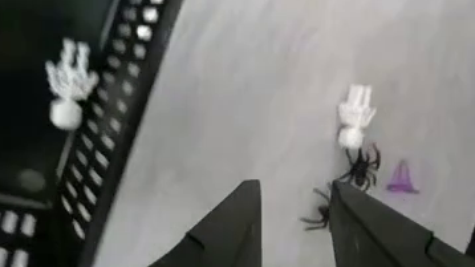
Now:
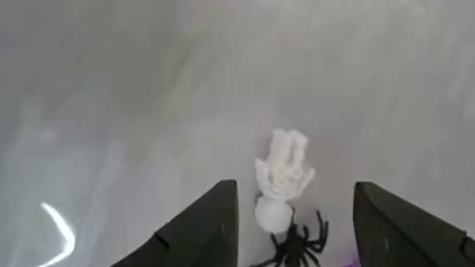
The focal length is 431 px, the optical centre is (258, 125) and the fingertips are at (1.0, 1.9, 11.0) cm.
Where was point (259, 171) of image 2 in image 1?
[342, 111]
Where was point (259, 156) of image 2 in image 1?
[341, 101]
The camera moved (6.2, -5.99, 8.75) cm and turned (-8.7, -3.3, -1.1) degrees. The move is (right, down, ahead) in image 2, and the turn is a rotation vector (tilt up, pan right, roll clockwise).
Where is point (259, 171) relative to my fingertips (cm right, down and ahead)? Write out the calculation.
In image 1: (342, 111)
Lens distortion: small
Without the rotation = (342, 111) rotated by (8.7, 3.3, 1.1) degrees = (371, 46)
Disparity in y = 46 - 171 = -125 px
Pixels from centre = 46 - 125 = -79 px
Depth = (focal length * move down - pixels from centre * move ahead) / disparity = (431 * (-5.99) - (-79) * 8.75) / (-125) = (-2581.69 - (-691.25)) / (-125) = -1890.44 / (-125) = 15.1 cm
Right of the camera = (x - centre x) * depth / focal length = (259 - 258) * 15.1 / 431 = 0.0 cm
Down from the camera = (y - centre y) * depth / focal length = (171 - 125) * 15.1 / 431 = 1.6 cm
Offset = (right, down, depth) - fingertips = (0.0, 1.6, 15.1) - (1.0, 1.9, 11.0) = (-1.0, -0.3, 4.1) cm
Between the fingers? no
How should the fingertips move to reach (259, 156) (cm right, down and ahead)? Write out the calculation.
In image 1: (341, 101)
Lens distortion: small
Without the rotation = (341, 101) rotated by (8.7, 3.3, 1.1) degrees = (370, 35)
Disparity in y = 35 - 156 = -121 px
Pixels from centre = 35 - 125 = -90 px
Depth = (focal length * move down - pixels from centre * move ahead) / disparity = (431 * (-5.99) - (-90) * 8.75) / (-121) = (-2581.69 - (-787.5)) / (-121) = -1794.19 / (-121) = 14.8 cm
Right of the camera = (x - centre x) * depth / focal length = (259 - 258) * 14.8 / 431 = 0.0 cm
Down from the camera = (y - centre y) * depth / focal length = (156 - 125) * 14.8 / 431 = 1.1 cm
Offset = (right, down, depth) - fingertips = (0.0, 1.1, 14.8) - (1.0, 1.9, 11.0) = (-1.0, -0.8, 3.8) cm
Between the fingers? no
